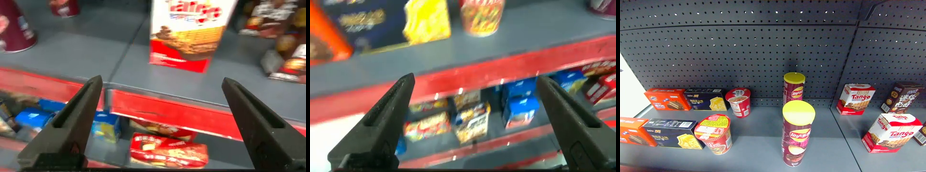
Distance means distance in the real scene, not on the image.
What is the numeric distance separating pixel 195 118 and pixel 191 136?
0.37 m

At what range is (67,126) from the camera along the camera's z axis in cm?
7.8

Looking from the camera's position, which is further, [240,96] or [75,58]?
[75,58]

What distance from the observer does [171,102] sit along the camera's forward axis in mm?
235

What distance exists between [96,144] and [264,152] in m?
0.62

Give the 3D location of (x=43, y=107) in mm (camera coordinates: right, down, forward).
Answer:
(-385, 77, 548)

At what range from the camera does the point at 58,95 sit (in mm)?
257

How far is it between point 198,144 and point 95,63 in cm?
41.7

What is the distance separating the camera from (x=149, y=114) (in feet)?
0.81

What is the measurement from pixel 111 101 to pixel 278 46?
0.30m

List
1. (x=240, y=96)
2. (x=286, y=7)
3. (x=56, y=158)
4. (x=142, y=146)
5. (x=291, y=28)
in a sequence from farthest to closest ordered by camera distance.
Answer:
(x=142, y=146)
(x=286, y=7)
(x=291, y=28)
(x=240, y=96)
(x=56, y=158)

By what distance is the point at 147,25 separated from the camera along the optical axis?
38.7cm

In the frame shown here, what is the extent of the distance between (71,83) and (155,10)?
0.17 m

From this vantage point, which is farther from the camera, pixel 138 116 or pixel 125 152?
pixel 125 152

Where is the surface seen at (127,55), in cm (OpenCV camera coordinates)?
(-4.8, -6.0, 30.2)

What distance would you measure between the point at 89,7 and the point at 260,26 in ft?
1.49

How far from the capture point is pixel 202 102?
237mm

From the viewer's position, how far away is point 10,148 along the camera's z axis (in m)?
0.58

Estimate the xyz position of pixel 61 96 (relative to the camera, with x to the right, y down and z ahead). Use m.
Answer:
(-0.150, 0.018, 0.258)

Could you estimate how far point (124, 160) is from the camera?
0.56 m

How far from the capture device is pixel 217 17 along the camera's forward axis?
217mm

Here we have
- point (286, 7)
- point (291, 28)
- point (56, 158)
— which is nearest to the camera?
point (56, 158)
